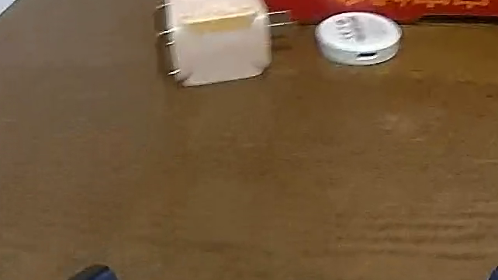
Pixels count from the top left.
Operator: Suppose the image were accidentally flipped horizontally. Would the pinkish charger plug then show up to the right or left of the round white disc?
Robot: right
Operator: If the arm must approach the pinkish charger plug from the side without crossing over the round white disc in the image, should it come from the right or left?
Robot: left
